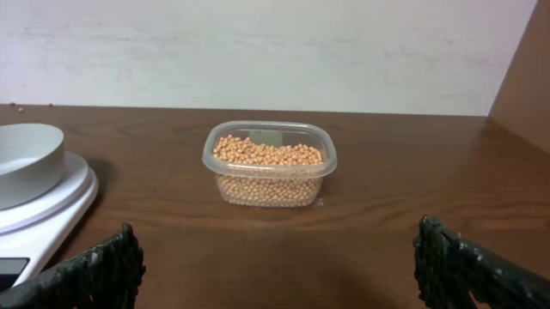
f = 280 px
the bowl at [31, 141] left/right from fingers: Left 29.3 centimeters.
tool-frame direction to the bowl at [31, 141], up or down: Down.
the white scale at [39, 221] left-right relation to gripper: Left.
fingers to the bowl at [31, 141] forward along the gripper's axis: 23.6 centimeters.
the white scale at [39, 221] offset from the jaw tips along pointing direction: 15.4 centimeters.
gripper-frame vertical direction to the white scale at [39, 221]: Down.
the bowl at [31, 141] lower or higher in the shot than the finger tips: Higher.
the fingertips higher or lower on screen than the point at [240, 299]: Higher.
